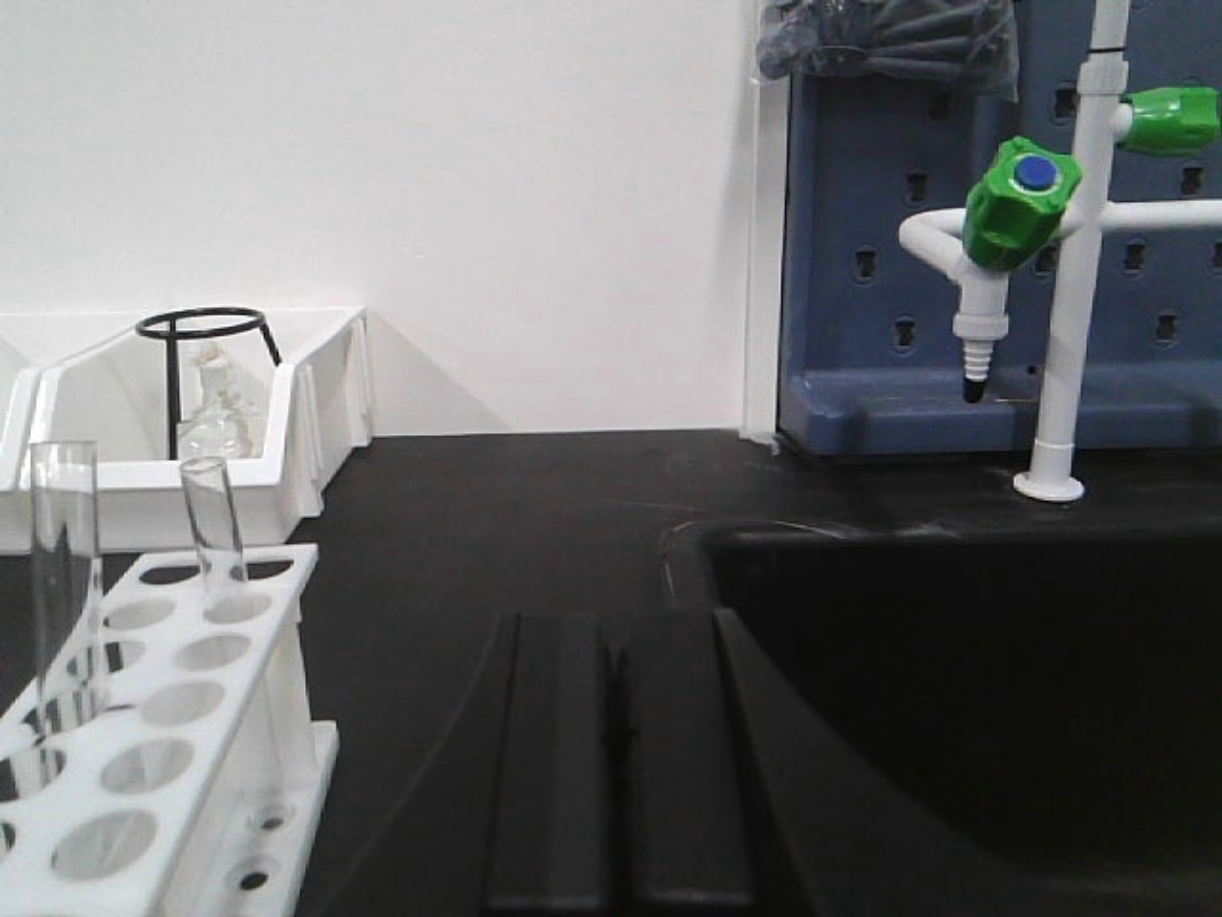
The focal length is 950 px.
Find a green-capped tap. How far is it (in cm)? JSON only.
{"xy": [1020, 199], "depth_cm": 40.2}
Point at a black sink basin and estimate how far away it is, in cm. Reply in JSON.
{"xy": [978, 721], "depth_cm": 63.7}
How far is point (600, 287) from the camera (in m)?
0.765
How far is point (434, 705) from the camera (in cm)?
44.5
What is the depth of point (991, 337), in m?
0.461
